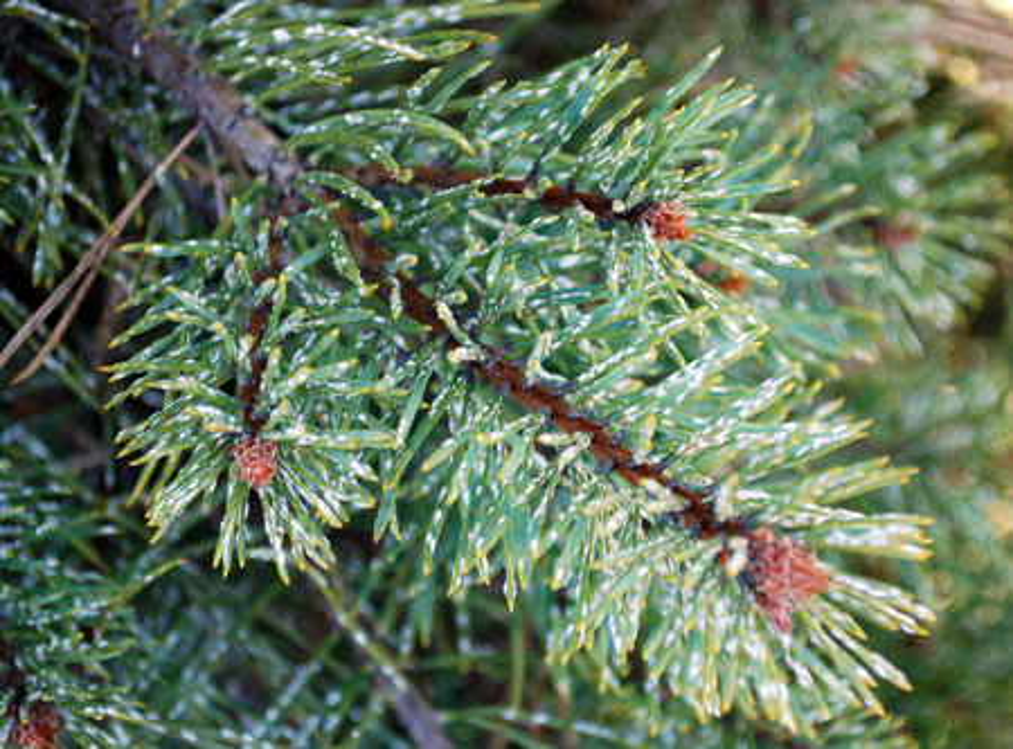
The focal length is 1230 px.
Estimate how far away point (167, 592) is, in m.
0.256
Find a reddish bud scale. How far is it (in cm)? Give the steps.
Position in the image: (782, 576)
Edges: (764, 527), (791, 628)
Apparent size = √((791 − 764)² + (628 − 527)²) = 105 px
True size ≈ 1.5 cm
Distance = focal length × true size ÷ apparent size = 1230 × 1.5 ÷ 105 = 17.6 cm
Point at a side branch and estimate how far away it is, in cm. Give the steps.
Position in the image: (539, 390)
Edges: (332, 214), (741, 534)
Apparent size = √((741 − 332)² + (534 − 214)²) = 519 px
True size ≈ 7.6 cm
Distance = focal length × true size ÷ apparent size = 1230 × 7.6 ÷ 519 = 18.0 cm
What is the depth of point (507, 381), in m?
0.181
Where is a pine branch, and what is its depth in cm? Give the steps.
Position in the image: (498, 190)
Edges: (341, 169), (647, 210)
Apparent size = √((647 − 341)² + (210 − 169)²) = 309 px
True size ≈ 4.8 cm
Distance = focal length × true size ÷ apparent size = 1230 × 4.8 ÷ 309 = 19.1 cm
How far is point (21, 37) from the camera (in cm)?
22.8
